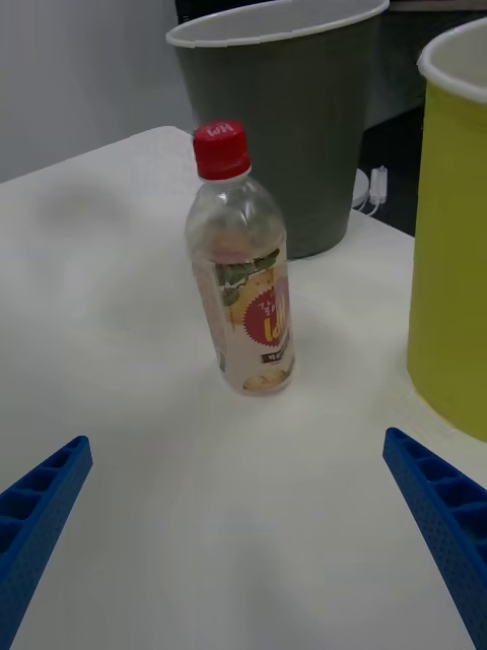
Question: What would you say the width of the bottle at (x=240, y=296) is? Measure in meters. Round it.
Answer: 0.06

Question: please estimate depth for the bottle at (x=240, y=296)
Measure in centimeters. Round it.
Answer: 27

